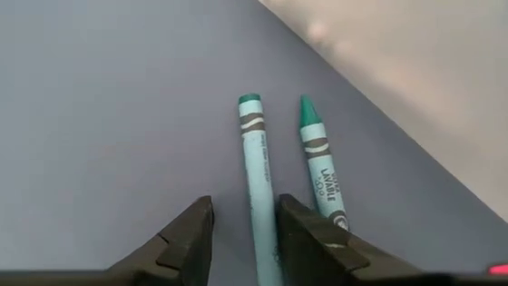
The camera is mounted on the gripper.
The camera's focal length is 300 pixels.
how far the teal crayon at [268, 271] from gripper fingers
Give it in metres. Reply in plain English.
From the end effector fingertips to the teal crayon at [268, 271] it is 0.022 m.
